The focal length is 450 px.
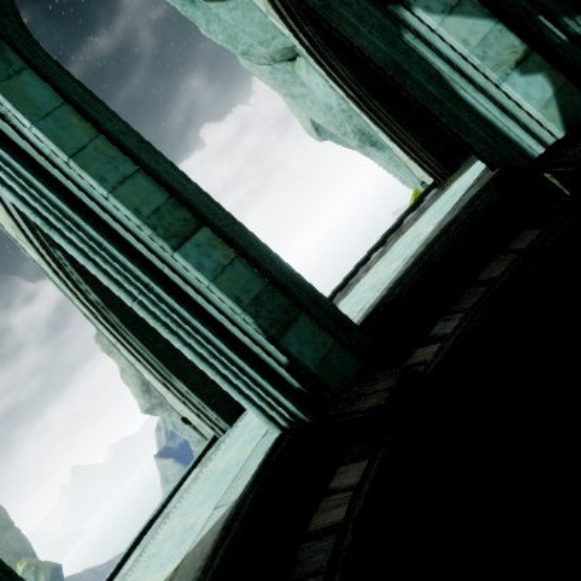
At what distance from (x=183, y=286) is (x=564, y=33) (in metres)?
4.10

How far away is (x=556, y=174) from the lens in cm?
455

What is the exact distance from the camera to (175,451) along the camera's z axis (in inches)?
2467

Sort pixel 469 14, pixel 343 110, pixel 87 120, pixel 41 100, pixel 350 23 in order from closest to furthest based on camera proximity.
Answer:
pixel 41 100 < pixel 87 120 < pixel 469 14 < pixel 350 23 < pixel 343 110

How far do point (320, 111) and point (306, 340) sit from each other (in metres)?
7.83

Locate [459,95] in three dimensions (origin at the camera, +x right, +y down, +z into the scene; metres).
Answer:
(1.59, -1.86, 4.85)

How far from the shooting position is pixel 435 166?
27.0 feet

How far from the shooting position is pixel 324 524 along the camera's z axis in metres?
3.57

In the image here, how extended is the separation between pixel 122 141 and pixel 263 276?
1.89 m

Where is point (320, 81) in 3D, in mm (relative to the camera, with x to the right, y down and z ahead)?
(471, -3781, 8823)

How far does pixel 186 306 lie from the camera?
4128 millimetres

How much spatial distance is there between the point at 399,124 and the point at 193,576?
7.15 meters

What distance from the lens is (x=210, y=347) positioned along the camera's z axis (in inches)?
163

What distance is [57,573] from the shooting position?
176 ft

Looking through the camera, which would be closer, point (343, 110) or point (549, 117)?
point (549, 117)

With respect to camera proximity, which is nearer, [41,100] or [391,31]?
[41,100]

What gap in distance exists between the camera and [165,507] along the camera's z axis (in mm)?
6543

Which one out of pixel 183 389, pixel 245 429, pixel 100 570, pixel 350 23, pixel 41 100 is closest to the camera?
pixel 41 100

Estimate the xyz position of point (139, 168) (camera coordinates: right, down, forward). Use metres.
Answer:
(-1.39, -1.10, 4.10)

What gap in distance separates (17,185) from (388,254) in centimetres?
518

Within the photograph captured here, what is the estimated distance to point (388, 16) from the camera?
4707 mm

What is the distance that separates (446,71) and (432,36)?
347mm

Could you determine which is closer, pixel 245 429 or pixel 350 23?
pixel 350 23
